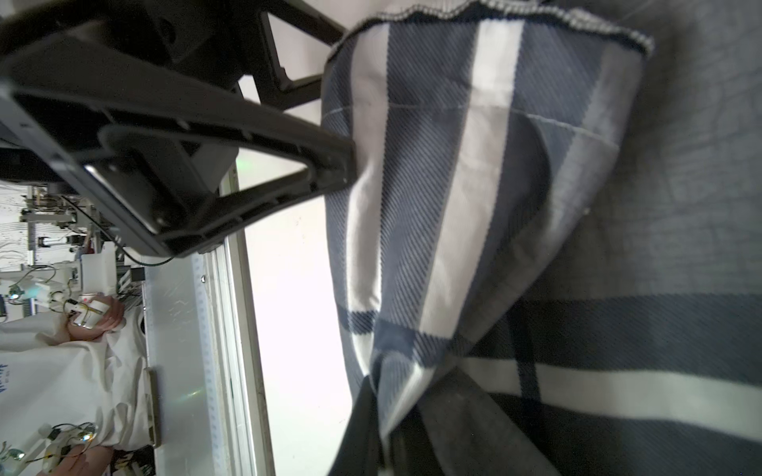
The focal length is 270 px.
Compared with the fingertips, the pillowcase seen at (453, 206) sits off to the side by 2 centimeters right.
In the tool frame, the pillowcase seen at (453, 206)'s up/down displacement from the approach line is 6 centimeters up.
